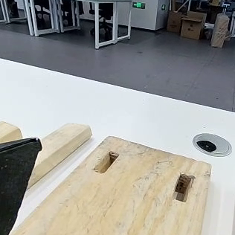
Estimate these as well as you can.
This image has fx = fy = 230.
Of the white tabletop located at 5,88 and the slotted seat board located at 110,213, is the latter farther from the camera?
no
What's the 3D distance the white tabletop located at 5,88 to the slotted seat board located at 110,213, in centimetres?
39.2
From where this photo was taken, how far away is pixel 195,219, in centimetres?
18.8
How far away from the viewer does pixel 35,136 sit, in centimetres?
34.7
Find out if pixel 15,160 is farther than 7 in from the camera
no
